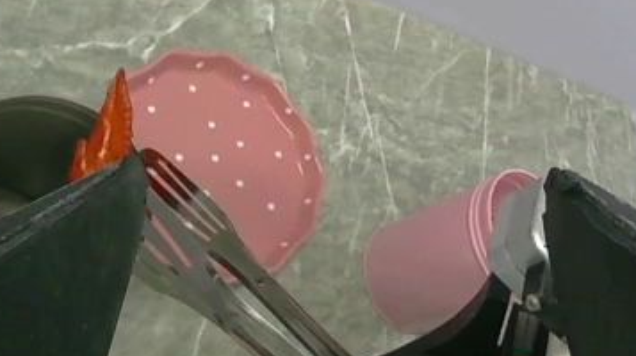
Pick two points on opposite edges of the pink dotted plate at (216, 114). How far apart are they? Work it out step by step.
True size ≈ 18.8 cm
Edge pixels: (152, 63), (316, 219)
Apparent size = √((316 - 152)² + (219 - 63)²) = 226 px
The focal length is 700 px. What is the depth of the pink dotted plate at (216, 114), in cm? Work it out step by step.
Depth = focal length · true size / apparent size = 700 · 18.8 / 226 = 58.2 cm
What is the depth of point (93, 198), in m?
0.12
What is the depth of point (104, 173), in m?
0.13
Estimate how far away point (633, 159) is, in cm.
104.6
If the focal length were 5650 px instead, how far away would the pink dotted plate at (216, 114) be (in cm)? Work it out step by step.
Depth = focal length · true size / apparent size = 5650 · 18.8 / 226 = 470.0 cm
